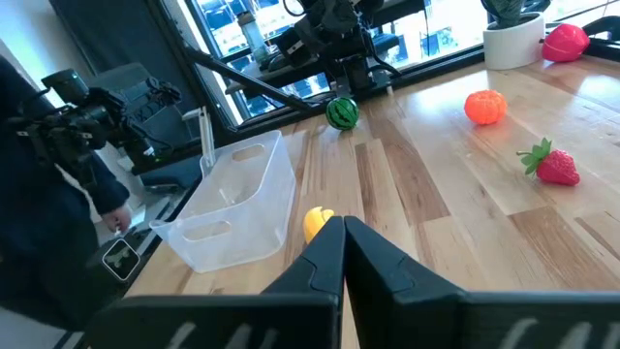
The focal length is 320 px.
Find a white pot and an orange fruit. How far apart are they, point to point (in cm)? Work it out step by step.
White pot: pixel (513, 47), depth ~ 56.0 cm
Orange fruit: pixel (485, 103), depth ~ 42.8 cm
Offset in the image plane ~ 18.2 cm
Depth offset = 56.0 - 42.8 = 13.2 cm
Straight-line distance = sqrt(offset in the image plane**2 + depth offset**2) = sqrt(18.2**2 + 13.2**2) = 22.5 cm
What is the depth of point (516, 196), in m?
0.309
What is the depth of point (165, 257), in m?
0.432
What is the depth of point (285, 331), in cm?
3.6
